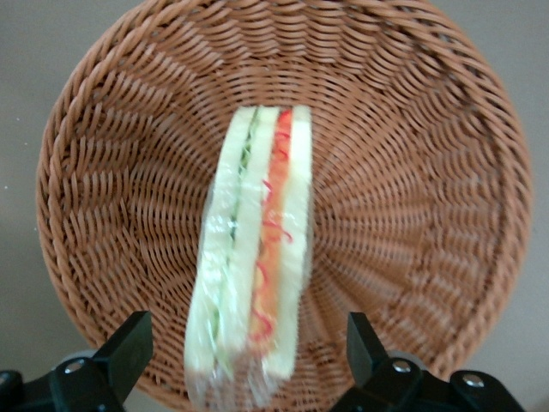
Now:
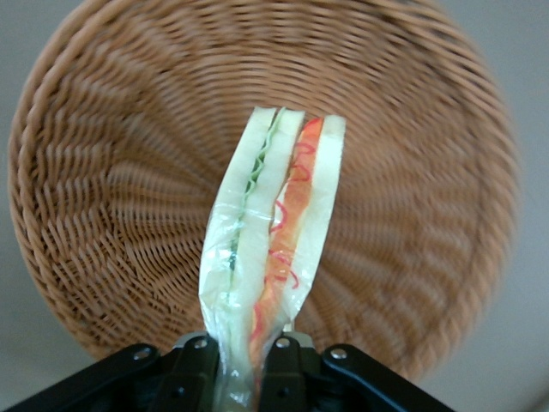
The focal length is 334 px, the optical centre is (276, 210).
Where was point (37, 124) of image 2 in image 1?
[77, 114]
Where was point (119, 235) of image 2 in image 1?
[135, 232]
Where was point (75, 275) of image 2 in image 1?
[90, 268]
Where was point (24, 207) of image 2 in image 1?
[50, 195]
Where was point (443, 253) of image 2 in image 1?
[451, 272]
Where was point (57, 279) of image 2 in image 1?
[72, 271]
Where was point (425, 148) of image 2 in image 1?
[441, 172]
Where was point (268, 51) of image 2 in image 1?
[303, 69]
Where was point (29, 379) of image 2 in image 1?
hidden
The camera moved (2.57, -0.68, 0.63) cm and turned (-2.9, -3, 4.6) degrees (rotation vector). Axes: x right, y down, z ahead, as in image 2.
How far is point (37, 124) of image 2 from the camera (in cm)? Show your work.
In image 1: (77, 114)
Lens distortion: small
Without the rotation = (77, 114) rotated by (2.9, 3, -4.6) degrees = (90, 114)
Shift in x = 90 − 37 = 53 px
Pixels from centre = 90 − 276 = -186 px
Depth = (focal length × move right − pixels from centre × move ahead) ÷ shift = (334 × 2.57 − (-186) × 0.63) ÷ 53 = (858.38 − (-117.18)) ÷ 53 = 975.56 ÷ 53 = 18.4 cm
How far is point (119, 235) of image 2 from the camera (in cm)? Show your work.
In image 1: (135, 232)
Lens distortion: small
Without the rotation = (135, 232) rotated by (2.9, 3, -4.6) degrees = (157, 225)
Shift in x = 157 − 119 = 38 px
Pixels from centre = 157 − 276 = -119 px
Depth = (focal length × move right − pixels from centre × move ahead) ÷ shift = (334 × 2.57 − (-119) × 0.63) ÷ 38 = (858.38 − (-74.97)) ÷ 38 = 933.35 ÷ 38 = 24.6 cm
